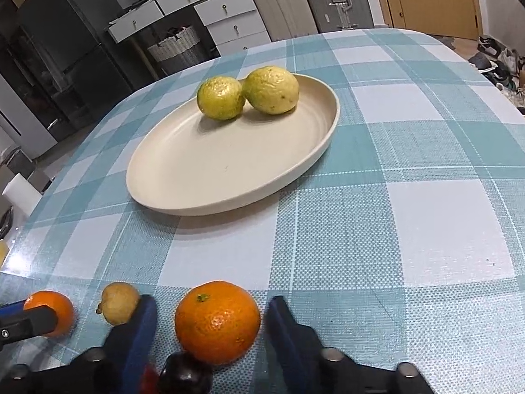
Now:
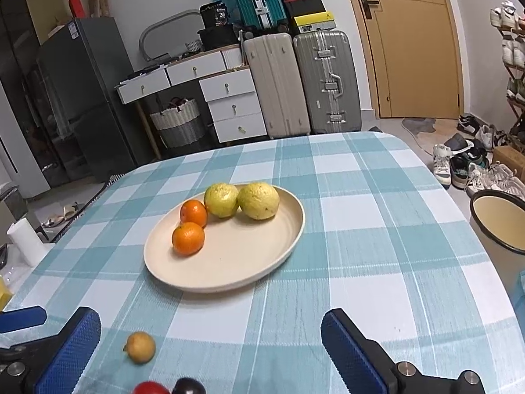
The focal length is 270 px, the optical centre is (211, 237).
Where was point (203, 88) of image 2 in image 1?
[199, 13]
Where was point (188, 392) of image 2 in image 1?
[184, 378]
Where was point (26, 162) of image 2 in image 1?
[27, 123]
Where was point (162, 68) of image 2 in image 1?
[151, 0]
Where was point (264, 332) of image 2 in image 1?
[300, 269]
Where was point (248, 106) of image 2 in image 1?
[251, 26]
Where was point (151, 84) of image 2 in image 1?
[142, 18]
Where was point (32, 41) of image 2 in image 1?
[8, 8]
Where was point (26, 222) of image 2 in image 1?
[21, 178]
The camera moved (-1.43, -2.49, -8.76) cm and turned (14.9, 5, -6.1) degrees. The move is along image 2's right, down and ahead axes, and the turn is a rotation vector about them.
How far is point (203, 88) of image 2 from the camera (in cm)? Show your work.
In image 1: (199, 13)
Lens distortion: too large to triangulate
Depth ≈ 193.0 cm
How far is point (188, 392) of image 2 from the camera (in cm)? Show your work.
In image 1: (184, 378)
Lens distortion: too large to triangulate
Depth ≈ 18.1 cm
